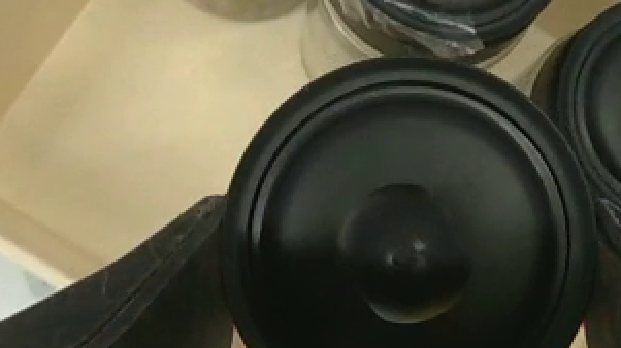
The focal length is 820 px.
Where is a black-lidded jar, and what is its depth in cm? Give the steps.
Position in the image: (405, 235)
Endpoints: (224, 257), (595, 240)
Span in the image = √((595 − 224)² + (257 − 240)²) = 371 px
Real span ≈ 6.0 cm
Depth = focal length × real span / span in the image = 820 × 6.0 / 371 = 13.3 cm
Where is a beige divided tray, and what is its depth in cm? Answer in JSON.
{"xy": [71, 112], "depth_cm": 28.0}
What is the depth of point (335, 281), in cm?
12.9
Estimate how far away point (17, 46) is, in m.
0.256
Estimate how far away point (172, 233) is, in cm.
12.5
